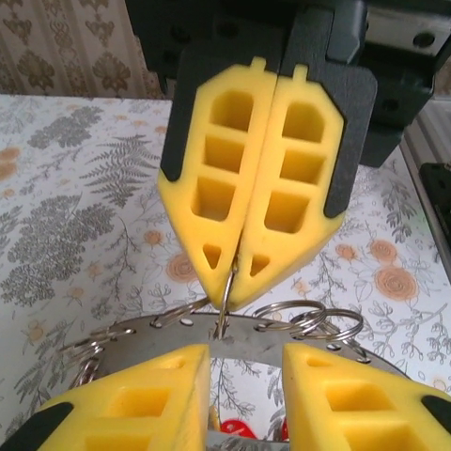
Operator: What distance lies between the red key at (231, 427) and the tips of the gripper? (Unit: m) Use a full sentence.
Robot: The gap from the gripper tips to the red key at (231, 427) is around 0.20 m.
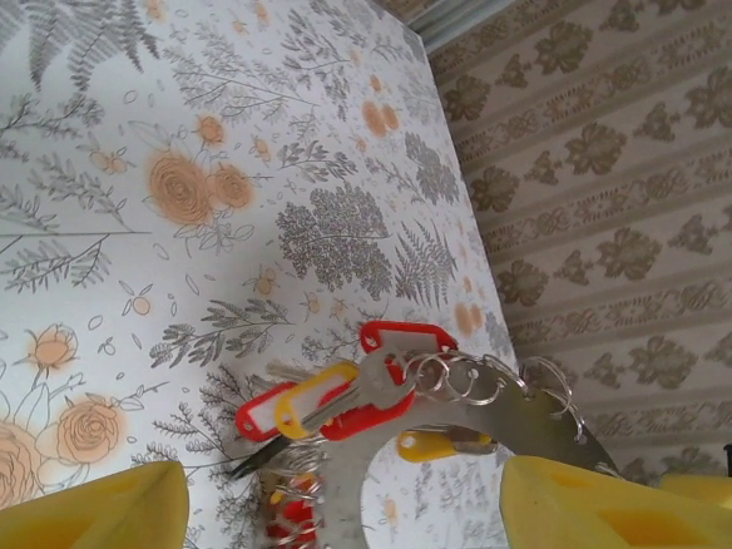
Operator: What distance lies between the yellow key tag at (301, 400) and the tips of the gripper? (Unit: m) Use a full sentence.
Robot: The gap from the gripper tips to the yellow key tag at (301, 400) is around 0.12 m.
